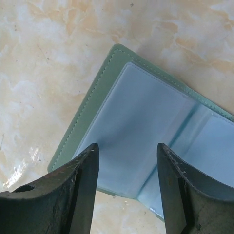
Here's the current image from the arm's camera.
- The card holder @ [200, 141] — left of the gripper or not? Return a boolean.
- False
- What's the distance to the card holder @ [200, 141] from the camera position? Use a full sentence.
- Looking through the camera, the card holder @ [200, 141] is about 16.0 cm away.
